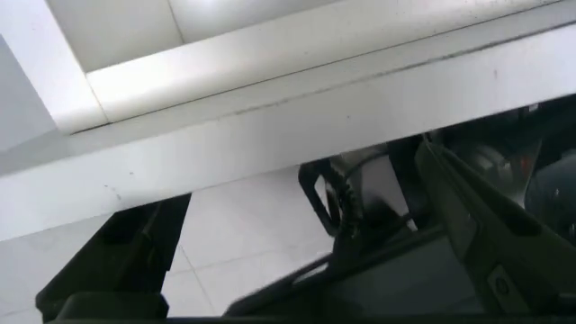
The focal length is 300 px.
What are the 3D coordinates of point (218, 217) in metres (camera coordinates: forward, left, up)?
(0.720, 0.164, -0.125)

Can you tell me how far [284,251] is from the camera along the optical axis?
76.5 centimetres

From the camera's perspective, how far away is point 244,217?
723mm

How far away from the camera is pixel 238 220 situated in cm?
72.6

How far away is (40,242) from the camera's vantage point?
0.668 m

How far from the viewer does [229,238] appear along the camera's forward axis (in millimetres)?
748

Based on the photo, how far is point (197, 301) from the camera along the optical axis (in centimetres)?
80.8

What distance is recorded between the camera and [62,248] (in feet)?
2.261

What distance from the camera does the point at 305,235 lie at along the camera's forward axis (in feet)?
2.411

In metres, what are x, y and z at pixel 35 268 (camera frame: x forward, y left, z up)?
(0.708, 0.611, -0.250)

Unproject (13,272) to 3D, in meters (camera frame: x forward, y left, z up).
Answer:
(0.705, 0.659, -0.257)

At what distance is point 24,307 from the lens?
75.0 cm
